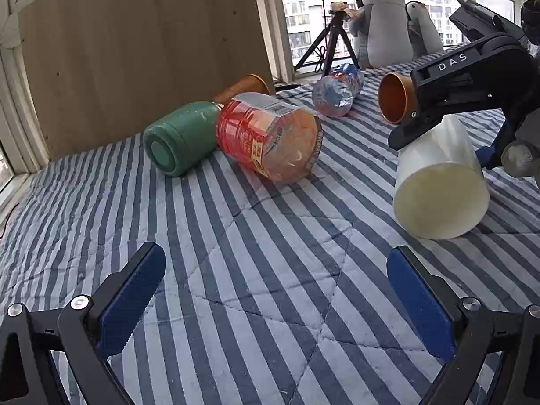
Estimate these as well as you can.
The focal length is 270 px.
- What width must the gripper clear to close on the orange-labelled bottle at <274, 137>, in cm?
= 7.4
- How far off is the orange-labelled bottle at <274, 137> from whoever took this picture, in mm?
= 250
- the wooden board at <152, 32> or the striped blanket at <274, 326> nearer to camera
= striped blanket
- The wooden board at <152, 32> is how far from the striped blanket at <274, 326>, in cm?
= 56.0
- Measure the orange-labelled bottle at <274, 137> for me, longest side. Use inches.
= 4.7
